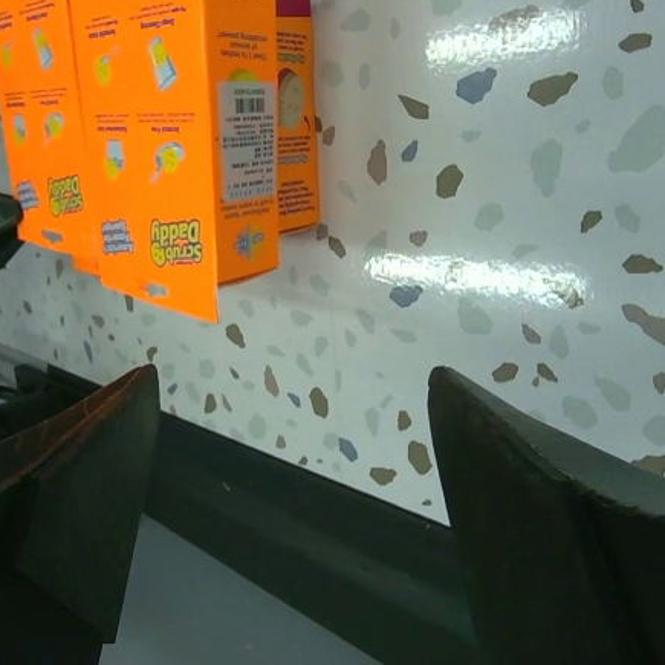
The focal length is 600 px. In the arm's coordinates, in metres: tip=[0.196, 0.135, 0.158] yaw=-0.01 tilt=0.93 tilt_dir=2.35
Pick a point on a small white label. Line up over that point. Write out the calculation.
Small white label: at (246, 103)
Going straight down, the gripper lands at: (538, 280)
Error right in the picture ≈ -0.105 m
Error up in the picture ≈ 0.072 m
Picture right, in the arm's axes = (cos(yaw), sin(yaw)) = (cos(-0.01), sin(-0.01)) = (1.000, -0.010)
Picture up, in the arm's axes = (-sin(yaw), cos(yaw)) = (0.010, 1.000)
Move = error right × picture right + error up × picture up = -0.105 × (1.000, -0.010) + 0.072 × (0.010, 1.000) = (-0.104, 0.073) m
Goal = tip + move = (0.196, 0.135) + (-0.104, 0.073) = (0.092, 0.208) m
Distance to move = √((-0.104)² + 0.073²) = 0.127 m
Lined up already (within 0.02 m)? 0.127 ≥ 0.02, so no
